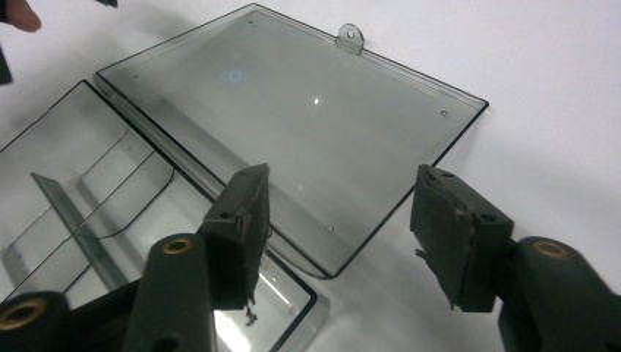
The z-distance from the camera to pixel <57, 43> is 11.3 inches.
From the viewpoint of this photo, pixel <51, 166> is 8.7 inches away.
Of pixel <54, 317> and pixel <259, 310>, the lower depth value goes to pixel <54, 317>.
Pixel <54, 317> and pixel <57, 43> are 13.2 inches apart.
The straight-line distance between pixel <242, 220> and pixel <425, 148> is 4.7 inches.
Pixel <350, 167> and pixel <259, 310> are 3.2 inches apart.
